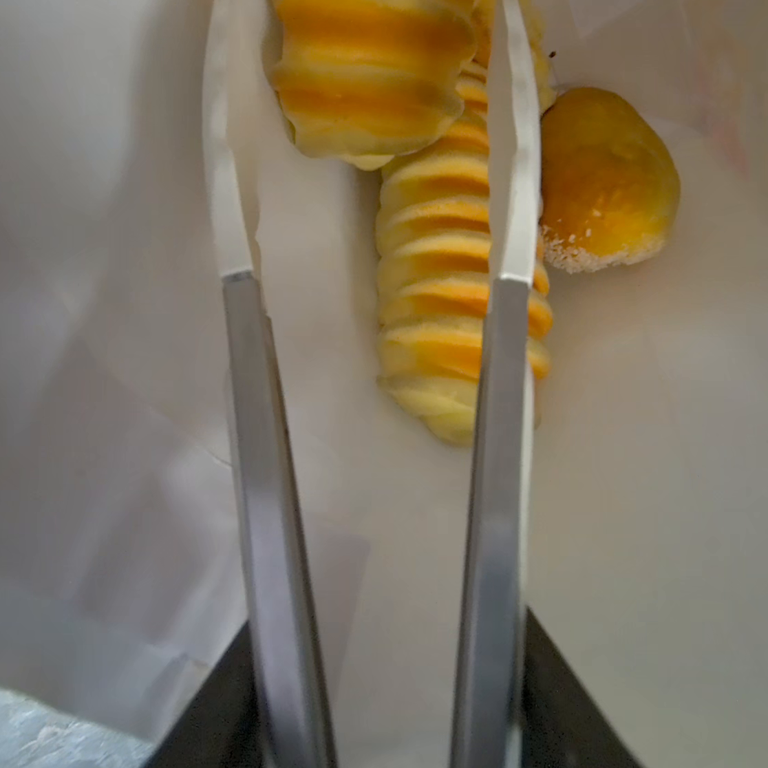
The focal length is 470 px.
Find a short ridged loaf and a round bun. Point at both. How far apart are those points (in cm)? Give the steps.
Short ridged loaf: at (369, 69), depth ≈ 13.5 cm
Round bun: at (609, 182), depth ≈ 17.2 cm
Offset in the image plane ≈ 8.9 cm
Depth offset = 17.2 - 13.5 = 3.7 cm
Total distance = √(offset in the image plane² + depth offset²) = √(8.9² + 3.7²) = 9.6 cm
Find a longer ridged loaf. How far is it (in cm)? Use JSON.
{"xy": [435, 305], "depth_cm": 18.3}
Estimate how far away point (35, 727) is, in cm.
15.9
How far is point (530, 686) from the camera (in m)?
0.067
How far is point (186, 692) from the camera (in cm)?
19.0
